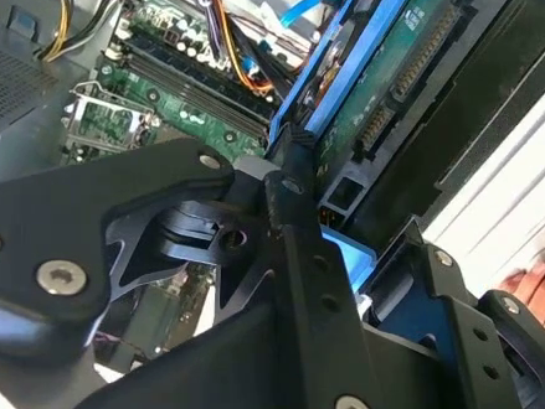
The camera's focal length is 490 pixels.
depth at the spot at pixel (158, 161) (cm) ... 10
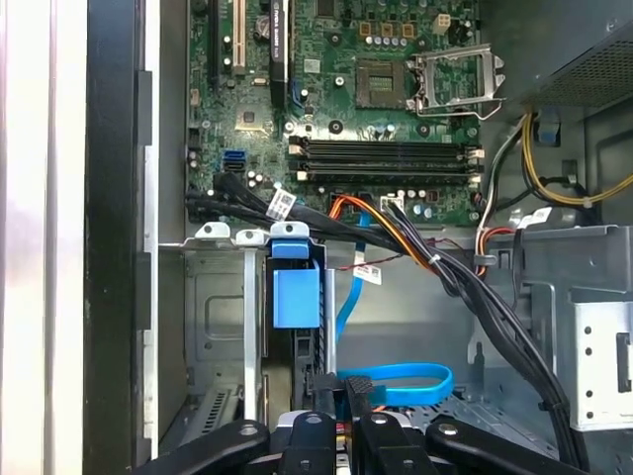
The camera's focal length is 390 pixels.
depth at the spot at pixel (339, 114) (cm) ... 33
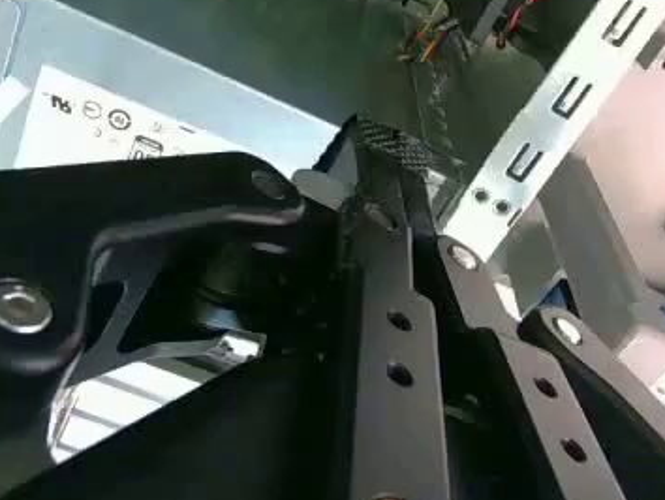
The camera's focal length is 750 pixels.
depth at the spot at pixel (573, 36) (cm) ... 18
